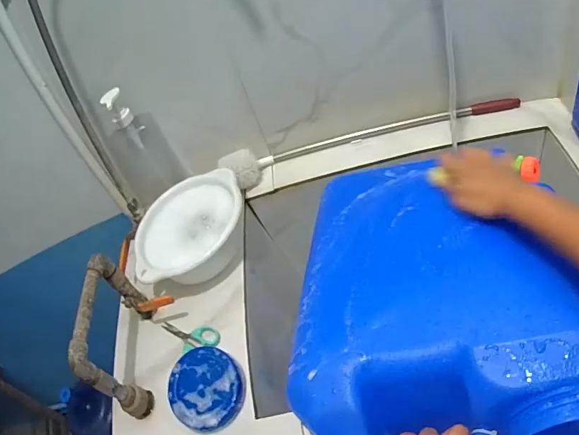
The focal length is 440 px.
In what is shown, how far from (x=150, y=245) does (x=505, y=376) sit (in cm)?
61.1

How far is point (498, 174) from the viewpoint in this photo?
1.363 ft

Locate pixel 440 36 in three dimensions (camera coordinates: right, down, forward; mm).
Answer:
(240, -326, 701)

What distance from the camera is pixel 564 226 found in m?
0.312

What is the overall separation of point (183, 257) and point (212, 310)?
0.315 feet

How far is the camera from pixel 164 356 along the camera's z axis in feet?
2.199

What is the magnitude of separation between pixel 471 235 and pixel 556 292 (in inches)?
4.40

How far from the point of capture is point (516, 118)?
74.7 cm

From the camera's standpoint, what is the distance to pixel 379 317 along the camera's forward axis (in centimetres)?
39.3

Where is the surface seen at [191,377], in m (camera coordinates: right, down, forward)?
(-0.154, 0.218, 0.601)

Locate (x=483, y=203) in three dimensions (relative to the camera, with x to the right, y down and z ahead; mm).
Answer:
(192, -17, 411)

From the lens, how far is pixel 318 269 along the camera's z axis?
0.488 metres

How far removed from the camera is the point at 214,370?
595 millimetres

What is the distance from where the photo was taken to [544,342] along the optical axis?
0.305 meters

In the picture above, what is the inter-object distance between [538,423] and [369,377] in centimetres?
15.4

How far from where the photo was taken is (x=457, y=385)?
337 millimetres

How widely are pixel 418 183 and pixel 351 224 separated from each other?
0.097m
